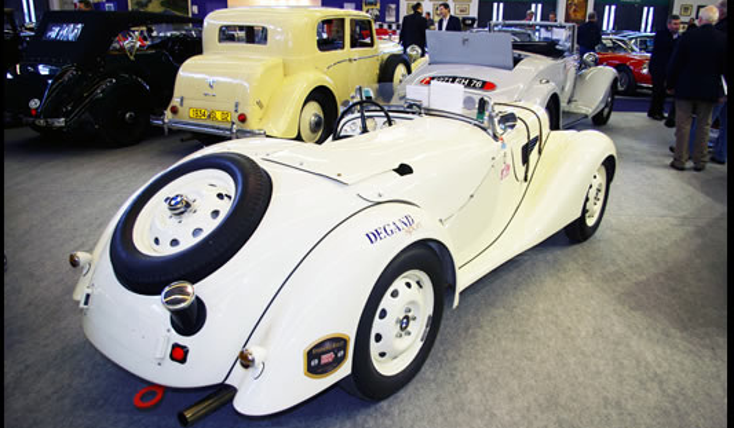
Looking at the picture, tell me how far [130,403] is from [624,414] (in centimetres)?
202

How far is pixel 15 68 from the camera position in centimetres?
619

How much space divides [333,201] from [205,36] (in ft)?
17.4

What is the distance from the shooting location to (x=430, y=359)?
2429 mm

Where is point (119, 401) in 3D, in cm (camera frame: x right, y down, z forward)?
(-103, 78, 217)

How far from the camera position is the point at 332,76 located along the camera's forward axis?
21.9 feet

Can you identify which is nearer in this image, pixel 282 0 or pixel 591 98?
pixel 591 98

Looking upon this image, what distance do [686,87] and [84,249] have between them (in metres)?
5.63

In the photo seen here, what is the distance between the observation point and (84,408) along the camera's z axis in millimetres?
2131

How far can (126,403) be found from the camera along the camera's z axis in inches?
84.6

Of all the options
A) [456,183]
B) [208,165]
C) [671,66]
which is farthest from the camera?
[671,66]

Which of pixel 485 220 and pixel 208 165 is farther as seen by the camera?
pixel 485 220

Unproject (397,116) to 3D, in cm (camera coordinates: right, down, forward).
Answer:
(18, -59, 312)

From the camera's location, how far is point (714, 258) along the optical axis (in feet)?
11.6

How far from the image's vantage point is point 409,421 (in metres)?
2.06

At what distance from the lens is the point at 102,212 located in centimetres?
438

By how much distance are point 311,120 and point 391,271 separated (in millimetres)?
4469

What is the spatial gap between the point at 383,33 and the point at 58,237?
11.3m

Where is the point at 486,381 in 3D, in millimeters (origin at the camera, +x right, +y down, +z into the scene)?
(528, 740, 2299)

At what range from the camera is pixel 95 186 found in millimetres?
5091

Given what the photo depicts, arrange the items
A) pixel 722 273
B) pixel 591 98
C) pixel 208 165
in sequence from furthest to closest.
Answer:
pixel 591 98 > pixel 722 273 > pixel 208 165

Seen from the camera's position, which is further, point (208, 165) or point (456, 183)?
point (456, 183)

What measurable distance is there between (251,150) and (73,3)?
16372 millimetres
